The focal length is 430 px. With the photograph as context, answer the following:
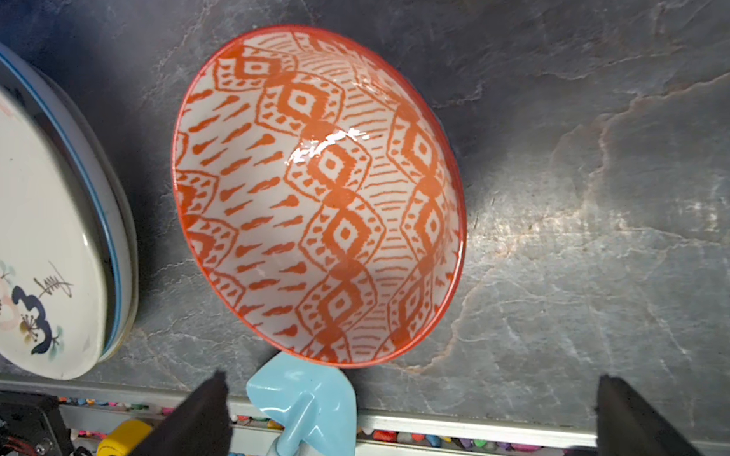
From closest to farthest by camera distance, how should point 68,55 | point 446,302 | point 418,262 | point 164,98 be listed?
point 446,302 → point 418,262 → point 164,98 → point 68,55

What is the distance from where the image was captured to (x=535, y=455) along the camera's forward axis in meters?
0.226

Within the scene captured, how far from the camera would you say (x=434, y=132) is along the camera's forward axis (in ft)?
0.395

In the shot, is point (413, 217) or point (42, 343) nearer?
point (413, 217)

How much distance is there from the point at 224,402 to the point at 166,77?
0.186 meters

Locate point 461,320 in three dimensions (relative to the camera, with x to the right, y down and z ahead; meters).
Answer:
(0.048, 0.040, 0.211)

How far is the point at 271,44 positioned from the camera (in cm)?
14.0

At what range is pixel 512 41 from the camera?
154 mm

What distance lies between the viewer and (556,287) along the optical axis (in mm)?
184

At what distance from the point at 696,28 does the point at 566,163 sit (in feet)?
0.201

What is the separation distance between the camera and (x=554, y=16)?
0.144m

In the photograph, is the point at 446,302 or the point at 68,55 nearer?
the point at 446,302

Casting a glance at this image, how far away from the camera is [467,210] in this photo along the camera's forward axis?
18.9cm

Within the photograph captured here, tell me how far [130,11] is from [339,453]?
10.09 inches

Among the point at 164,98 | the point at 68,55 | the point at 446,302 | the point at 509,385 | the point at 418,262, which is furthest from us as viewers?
the point at 68,55

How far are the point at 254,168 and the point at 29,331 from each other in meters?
0.234

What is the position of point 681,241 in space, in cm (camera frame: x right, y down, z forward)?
(12.2, 0.5, 15.5)

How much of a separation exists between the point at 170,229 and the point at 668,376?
0.269 metres

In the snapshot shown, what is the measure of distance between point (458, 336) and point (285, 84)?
137 millimetres

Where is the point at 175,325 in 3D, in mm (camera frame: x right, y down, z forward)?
(-121, 57, 309)

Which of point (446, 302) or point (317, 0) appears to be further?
point (317, 0)

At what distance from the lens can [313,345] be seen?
18.1cm

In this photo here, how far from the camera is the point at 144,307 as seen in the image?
1.037 ft
